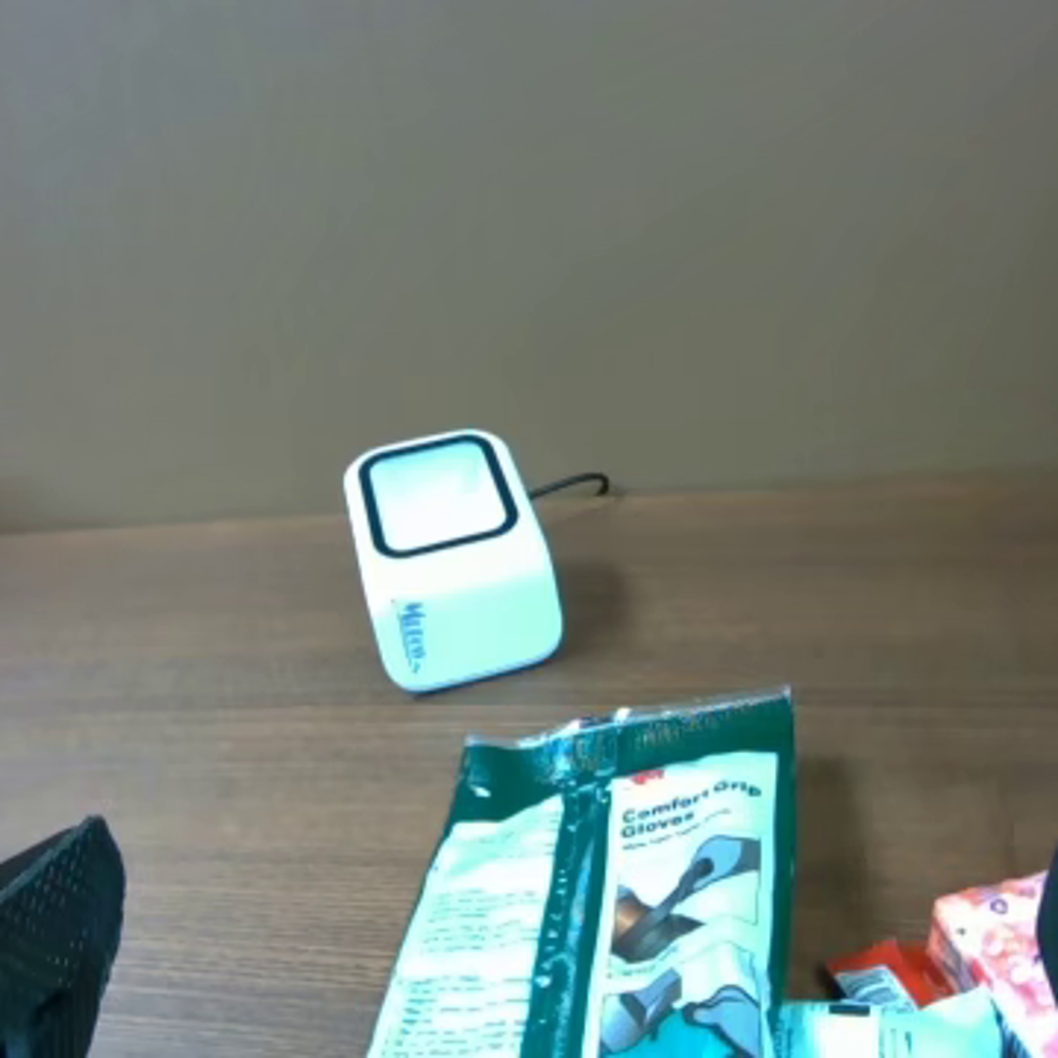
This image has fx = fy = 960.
If you cropped rows off the bottom of the photo one at a time, which of the packet at <595, 944> or the white scanner would disappear first?
Answer: the packet
Would a stick that only spans the distance from the camera to the packet at <595, 944> be long enough to touch the white scanner from the camera?
Answer: no
Would a camera move just long enough to touch the packet at <595, 944> be too short to touch the white scanner?
Answer: yes
